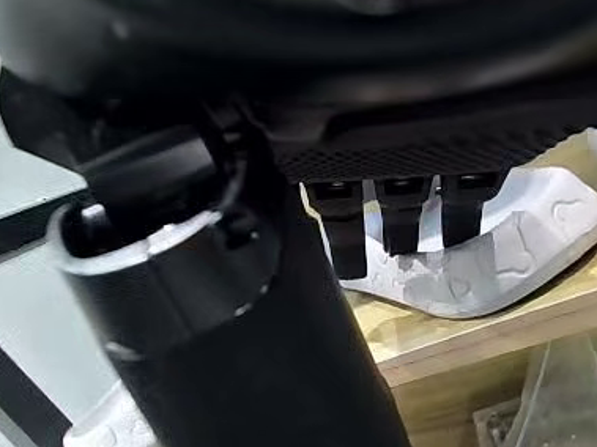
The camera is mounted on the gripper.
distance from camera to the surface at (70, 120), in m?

0.061 m

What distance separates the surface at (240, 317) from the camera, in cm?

6.1 cm

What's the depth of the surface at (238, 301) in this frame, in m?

0.061 m

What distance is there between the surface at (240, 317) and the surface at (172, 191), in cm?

1.8 cm

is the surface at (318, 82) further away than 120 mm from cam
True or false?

false

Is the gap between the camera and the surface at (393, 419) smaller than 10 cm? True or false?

true

